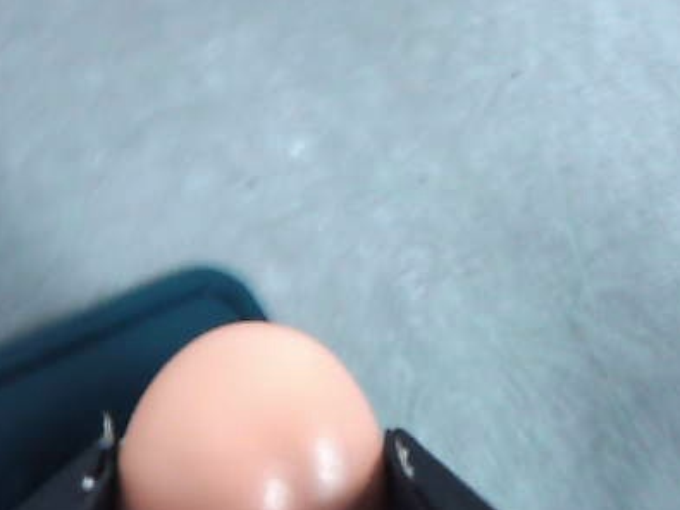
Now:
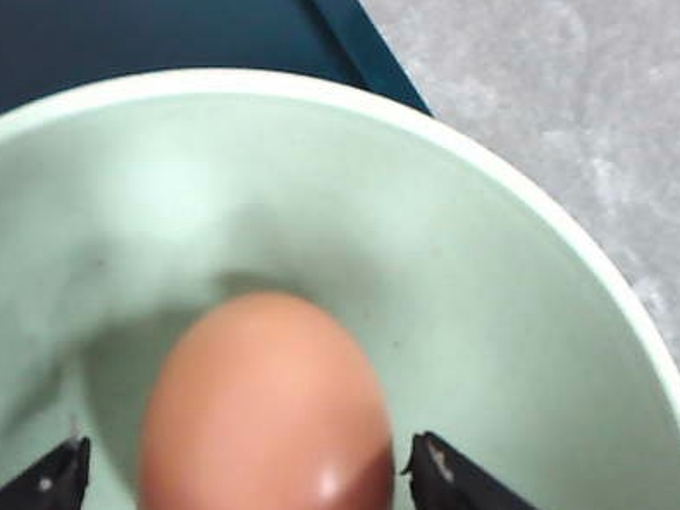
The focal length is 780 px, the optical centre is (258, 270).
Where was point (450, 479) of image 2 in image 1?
on the gripper
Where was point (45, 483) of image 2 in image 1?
on the gripper
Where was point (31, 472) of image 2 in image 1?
on the gripper
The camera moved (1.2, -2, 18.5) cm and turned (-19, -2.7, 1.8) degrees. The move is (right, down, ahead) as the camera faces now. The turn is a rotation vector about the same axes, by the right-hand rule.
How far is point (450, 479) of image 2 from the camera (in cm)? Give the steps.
Same point in image 1: it moves with the camera, so can't triangulate
Depth ≈ 10.8 cm
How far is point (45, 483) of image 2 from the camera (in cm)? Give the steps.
Same point in image 1: it moves with the camera, so can't triangulate
Depth ≈ 10.8 cm
